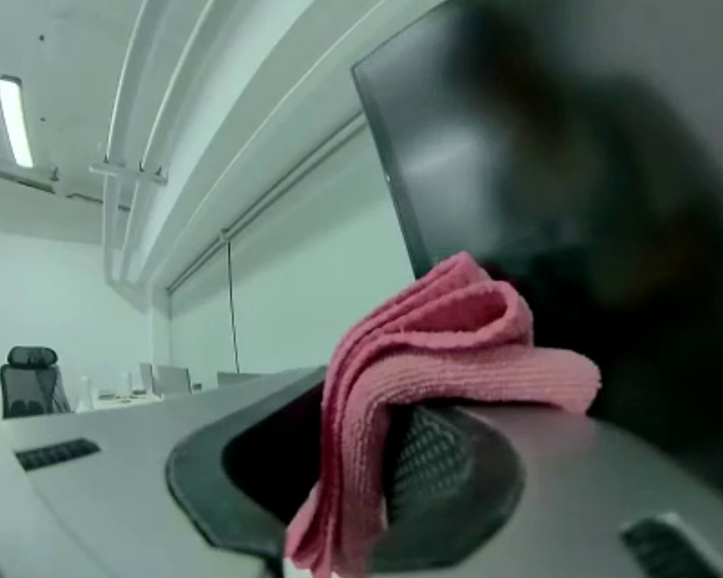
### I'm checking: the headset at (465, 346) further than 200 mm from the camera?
can't see any headset

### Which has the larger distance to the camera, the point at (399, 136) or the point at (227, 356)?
point at (227, 356)

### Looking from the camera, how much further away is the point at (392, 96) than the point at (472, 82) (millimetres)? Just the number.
29

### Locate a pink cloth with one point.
(435, 356)

